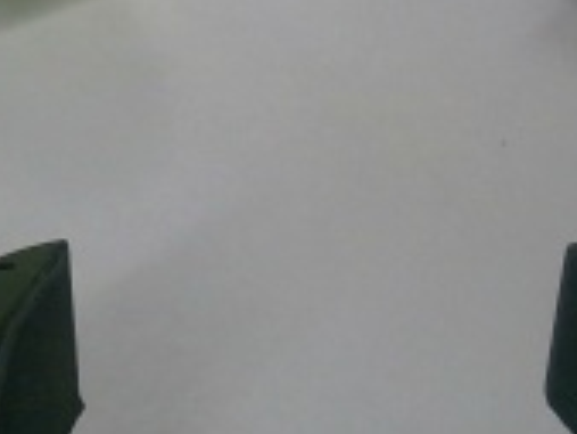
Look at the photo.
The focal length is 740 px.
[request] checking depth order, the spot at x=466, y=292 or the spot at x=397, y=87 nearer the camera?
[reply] The spot at x=466, y=292
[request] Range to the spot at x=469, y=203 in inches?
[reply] ~9.6 in
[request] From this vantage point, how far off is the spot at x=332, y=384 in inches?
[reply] ~7.3 in
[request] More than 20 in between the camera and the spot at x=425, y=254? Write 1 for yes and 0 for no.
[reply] 0
